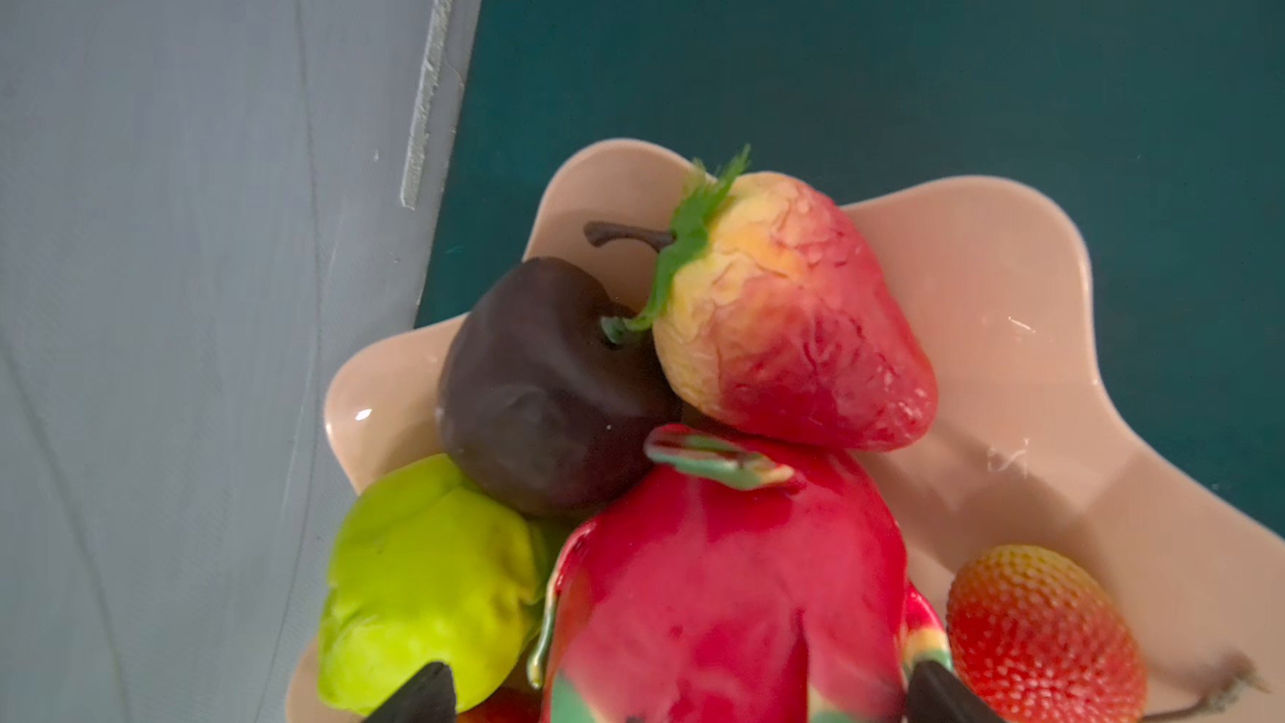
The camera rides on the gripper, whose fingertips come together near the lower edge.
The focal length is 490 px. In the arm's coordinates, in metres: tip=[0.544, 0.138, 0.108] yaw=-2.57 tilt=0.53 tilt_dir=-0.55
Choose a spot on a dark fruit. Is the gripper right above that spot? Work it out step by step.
Dark fruit: at (553, 402)
Going straight down, the gripper lands at: (677, 705)
Offset right in the image ≈ -0.029 m
Offset up in the image ≈ 0.056 m
Image right, in the arm's axes = (cos(yaw), sin(yaw)) = (cos(-2.57), sin(-2.57)) = (-0.841, -0.541)
Image up, in the arm's axes = (-sin(yaw), cos(yaw)) = (0.541, -0.841)
Move = offset right * image right + offset up * image up = -0.029 * (-0.841, -0.541) + 0.056 * (0.541, -0.841) = (0.055, -0.031) m
Target = tip + move = (0.544, 0.138) + (0.055, -0.031) = (0.599, 0.107) m
Distance to move = sqrt(0.055^2 + (-0.031)^2) = 0.063 m
Lined up (within 0.02 m)? 0.063 >= 0.02, so no
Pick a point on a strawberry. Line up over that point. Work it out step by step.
Strawberry: at (1045, 649)
Going straight down, the gripper lands at: (677, 705)
Offset right in the image ≈ 0.077 m
Offset up in the image ≈ 0.004 m
Image right, in the arm's axes = (cos(yaw), sin(yaw)) = (cos(-2.57), sin(-2.57)) = (-0.841, -0.541)
Image up, in the arm's axes = (-sin(yaw), cos(yaw)) = (0.541, -0.841)
Move = offset right * image right + offset up * image up = 0.077 * (-0.841, -0.541) + 0.004 * (0.541, -0.841) = (-0.063, -0.045) m
Target = tip + move = (0.544, 0.138) + (-0.063, -0.045) = (0.481, 0.093) m
Distance to move = sqrt((-0.063)^2 + (-0.045)^2) = 0.077 m
Lined up to begin with (within 0.02 m)? 0.077 >= 0.02, so no
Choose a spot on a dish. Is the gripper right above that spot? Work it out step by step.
Dish: at (1030, 465)
Going straight down, the gripper lands at: (677, 705)
Offset right in the image ≈ 0.082 m
Offset up in the image ≈ 0.041 m
Image right, in the arm's axes = (cos(yaw), sin(yaw)) = (cos(-2.57), sin(-2.57)) = (-0.841, -0.541)
Image up, in the arm's axes = (-sin(yaw), cos(yaw)) = (0.541, -0.841)
Move = offset right * image right + offset up * image up = 0.082 * (-0.841, -0.541) + 0.041 * (0.541, -0.841) = (-0.047, -0.079) m
Target = tip + move = (0.544, 0.138) + (-0.047, -0.079) = (0.497, 0.059) m
Distance to move = sqrt((-0.047)^2 + (-0.079)^2) = 0.092 m
Lined up (within 0.02 m)? 0.092 >= 0.02, so no
